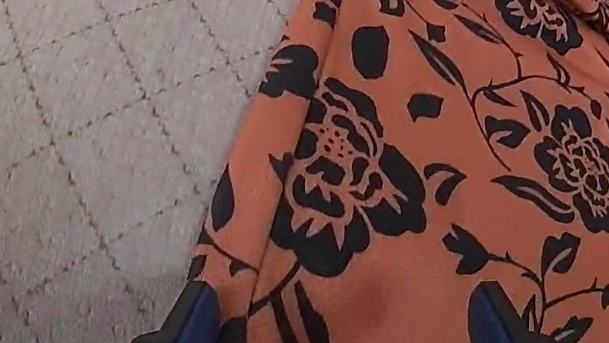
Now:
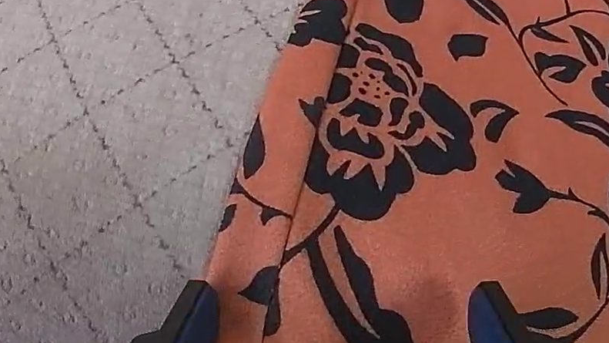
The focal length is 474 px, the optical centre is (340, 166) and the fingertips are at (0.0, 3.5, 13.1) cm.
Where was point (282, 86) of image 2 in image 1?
[253, 138]
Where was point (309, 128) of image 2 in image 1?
[277, 183]
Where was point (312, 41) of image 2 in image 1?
[284, 93]
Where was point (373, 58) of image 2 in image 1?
[338, 115]
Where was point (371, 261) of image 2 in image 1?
[327, 315]
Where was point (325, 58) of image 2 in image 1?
[294, 112]
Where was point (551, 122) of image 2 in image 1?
[495, 187]
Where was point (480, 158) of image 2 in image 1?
[430, 221]
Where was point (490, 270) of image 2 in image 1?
[431, 327]
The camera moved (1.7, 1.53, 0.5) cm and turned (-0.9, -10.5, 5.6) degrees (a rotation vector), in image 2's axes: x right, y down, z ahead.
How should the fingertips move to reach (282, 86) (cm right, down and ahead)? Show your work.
Same point in image 1: (253, 138)
Lens distortion: small
Without the rotation = (253, 138) rotated by (0.9, 10.5, -5.6) degrees = (338, 135)
Parallax in x = 338 − 282 = 56 px
Pixels from centre = 338 − 340 = -2 px
Depth = (focal length × move right − pixels from centre × move ahead) / parallax = (474 × 1.7 − (-2) × 0.5) / 56 = (805.8 − (-1)) / 56 = 806.8 / 56 = 14.4 cm
Right of the camera = (x − centre x) × depth / focal length = (282 − 340) × 14.4 / 474 = -1.8 cm
Down from the camera = (y − centre y) × depth / focal length = (86 − 166) × 14.4 / 474 = -2.4 cm
Offset = (right, down, depth) − fingertips = (-1.8, -2.4, 14.4) − (0.0, 3.5, 13.1) = (-1.8, -5.9, 1.3) cm
Would closing now pinch that exact spot? no
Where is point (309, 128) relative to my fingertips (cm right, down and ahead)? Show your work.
Same point in image 1: (277, 183)
Lens distortion: small
Without the rotation = (277, 183) rotated by (0.9, 10.5, -5.6) degrees = (366, 177)
Parallax in x = 366 − 309 = 57 px
Pixels from centre = 366 − 340 = 26 px
Depth = (focal length × move right − pixels from centre × move ahead) / parallax = (474 × 1.7 − 26 × 0.5) / 57 = (805.8 − 13) / 57 = 792.8 / 57 = 13.9 cm
Right of the camera = (x − centre x) × depth / focal length = (309 − 340) × 13.9 / 474 = -0.9 cm
Down from the camera = (y − centre y) × depth / focal length = (128 − 166) × 13.9 / 474 = -1.1 cm
Offset = (right, down, depth) − fingertips = (-0.9, -1.1, 13.9) − (0.0, 3.5, 13.1) = (-0.9, -4.6, 0.8) cm
Would closing now pinch that exact spot? no
